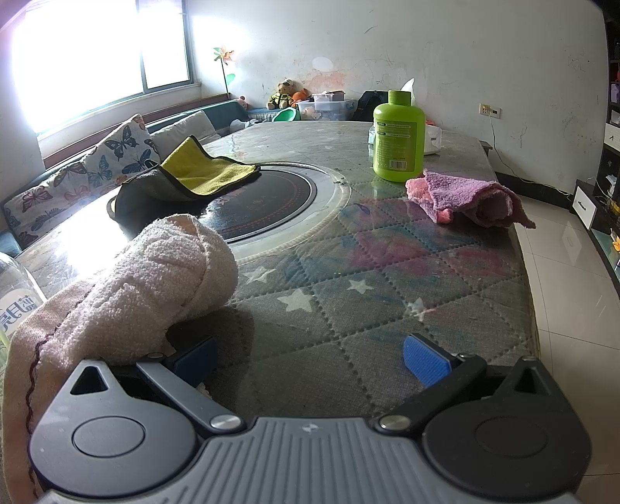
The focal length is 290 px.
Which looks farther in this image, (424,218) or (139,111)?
(139,111)

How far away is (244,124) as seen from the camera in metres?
2.24

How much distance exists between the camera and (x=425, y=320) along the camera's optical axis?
0.17 m

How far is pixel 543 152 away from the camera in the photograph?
5.057 ft

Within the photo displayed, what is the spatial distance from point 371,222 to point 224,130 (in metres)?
2.40

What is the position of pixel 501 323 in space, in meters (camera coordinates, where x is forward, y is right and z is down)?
(0.156, 0.127, 0.036)

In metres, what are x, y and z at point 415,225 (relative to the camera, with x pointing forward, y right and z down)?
(0.259, 0.102, -0.041)

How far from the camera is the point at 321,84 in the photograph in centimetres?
217.2

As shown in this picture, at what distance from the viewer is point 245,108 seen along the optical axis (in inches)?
98.76

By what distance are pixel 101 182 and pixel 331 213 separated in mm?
1722

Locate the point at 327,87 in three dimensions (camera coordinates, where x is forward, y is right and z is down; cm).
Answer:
(216.7, 17.2, -158.5)

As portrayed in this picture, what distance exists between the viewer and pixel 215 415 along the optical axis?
62mm

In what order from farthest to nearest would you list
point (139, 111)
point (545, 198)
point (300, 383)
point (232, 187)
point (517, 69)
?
1. point (139, 111)
2. point (545, 198)
3. point (517, 69)
4. point (232, 187)
5. point (300, 383)

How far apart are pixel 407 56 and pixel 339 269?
2336mm

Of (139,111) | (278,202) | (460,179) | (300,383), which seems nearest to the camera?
(300,383)

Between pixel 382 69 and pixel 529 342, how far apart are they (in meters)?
2.42

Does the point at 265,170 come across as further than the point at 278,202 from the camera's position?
Yes

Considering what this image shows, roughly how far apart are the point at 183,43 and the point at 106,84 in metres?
1.11

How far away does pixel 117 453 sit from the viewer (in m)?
0.04

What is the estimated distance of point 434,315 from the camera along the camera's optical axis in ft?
0.56

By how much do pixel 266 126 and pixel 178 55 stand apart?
289.2 cm

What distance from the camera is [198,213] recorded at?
33.1 centimetres

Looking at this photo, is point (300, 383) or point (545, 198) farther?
point (545, 198)
